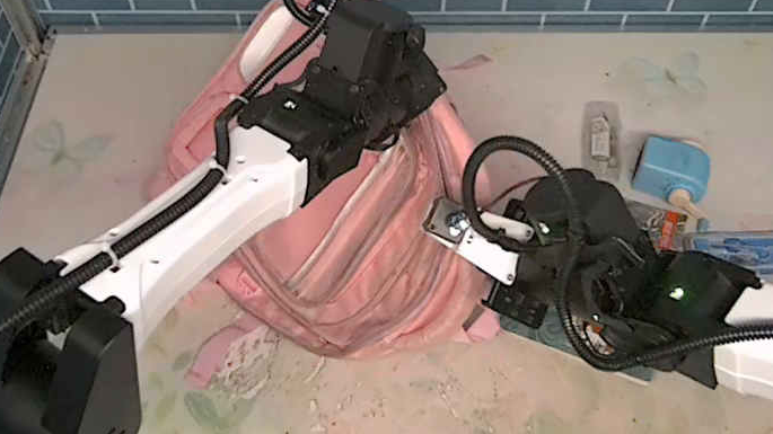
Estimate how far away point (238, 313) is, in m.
0.945
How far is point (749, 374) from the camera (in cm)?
53.9
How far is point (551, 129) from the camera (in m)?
1.120
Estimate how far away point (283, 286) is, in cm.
90.4
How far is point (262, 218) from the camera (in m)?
0.579
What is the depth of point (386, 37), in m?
0.654
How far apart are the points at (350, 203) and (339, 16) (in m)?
0.281
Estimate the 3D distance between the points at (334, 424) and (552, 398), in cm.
23.4
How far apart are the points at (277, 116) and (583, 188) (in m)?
0.233
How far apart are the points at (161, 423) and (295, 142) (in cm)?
44.5
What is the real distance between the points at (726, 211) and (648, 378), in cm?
26.1
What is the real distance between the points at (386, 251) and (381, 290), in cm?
3.9
